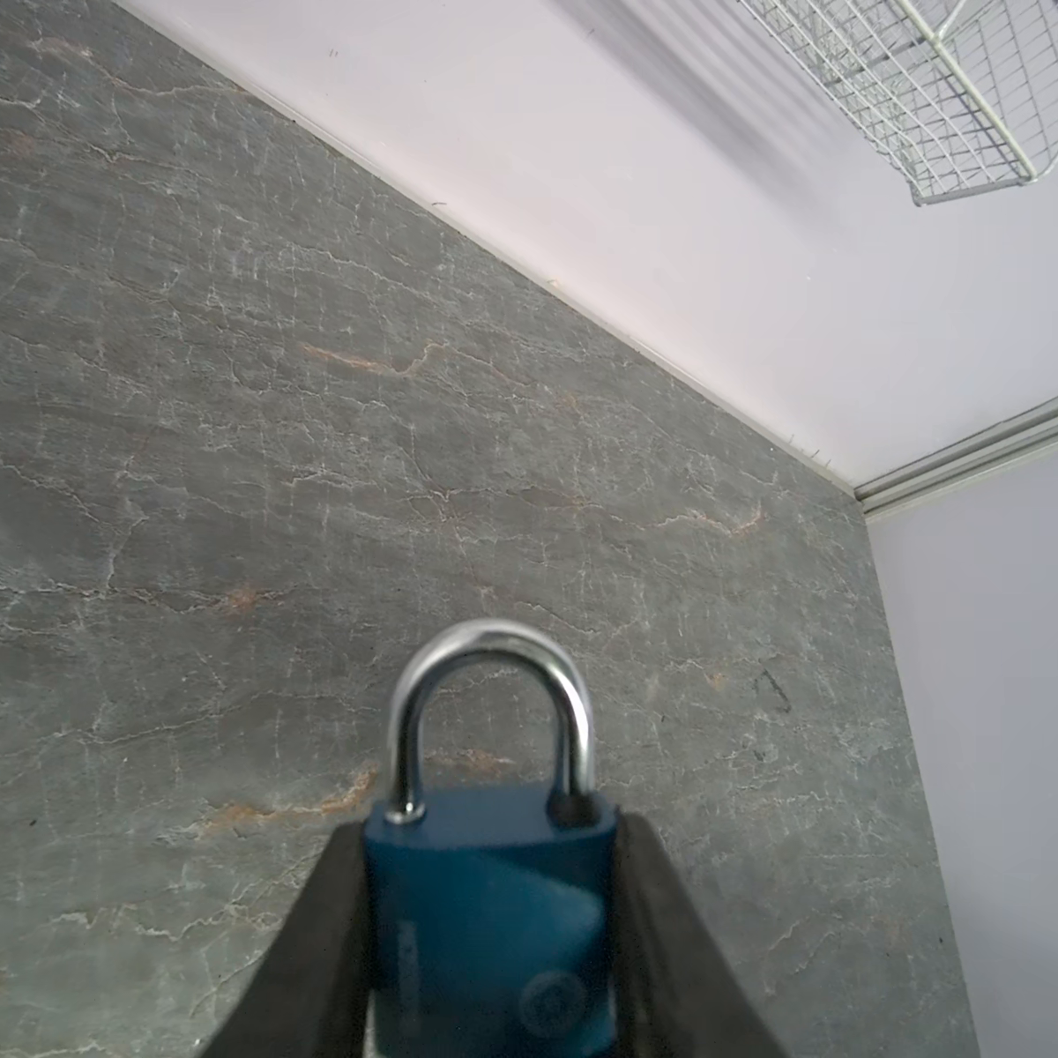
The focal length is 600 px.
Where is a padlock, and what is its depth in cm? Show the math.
Location: (487, 861)
Endpoints: (364, 838), (614, 838)
Span in pixels = 614 - 364 = 250 px
Physical span ~ 3.5 cm
Distance = focal length * physical span / span in pixels = 600 * 3.5 / 250 = 8.4 cm
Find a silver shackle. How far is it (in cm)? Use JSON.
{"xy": [487, 637], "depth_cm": 8.7}
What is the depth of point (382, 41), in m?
0.453
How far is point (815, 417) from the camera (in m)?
0.714
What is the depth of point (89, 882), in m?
0.248
